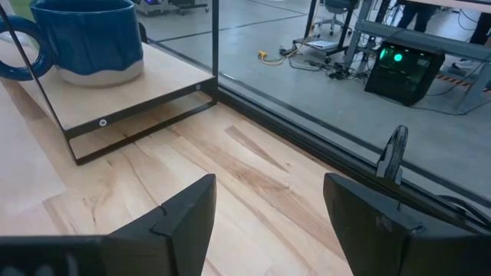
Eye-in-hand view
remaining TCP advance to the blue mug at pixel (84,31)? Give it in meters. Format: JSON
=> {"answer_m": 0.196}
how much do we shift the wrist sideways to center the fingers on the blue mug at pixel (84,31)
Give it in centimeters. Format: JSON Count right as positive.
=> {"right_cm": -18.7}
